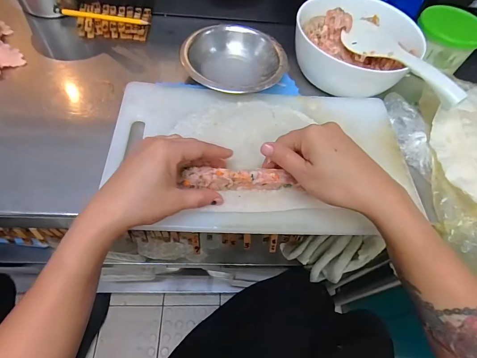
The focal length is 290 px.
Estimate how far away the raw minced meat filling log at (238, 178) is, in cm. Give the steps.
Edge pixels: (180, 178), (297, 182)
True size across the line of sight ≈ 13.2 cm
Apparent size = sqrt((297 - 180)^2 + (182 - 178)^2) = 117 px
Depth = focal length * true size / apparent size = 290 * 13.2 / 117 = 32.7 cm
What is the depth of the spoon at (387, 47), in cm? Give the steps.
Edge pixels: (341, 31), (461, 101)
True size across the line of sight ≈ 19.0 cm
Apparent size = sqrt((461 - 341)^2 + (101 - 31)^2) = 139 px
Depth = focal length * true size / apparent size = 290 * 19.0 / 139 = 39.6 cm
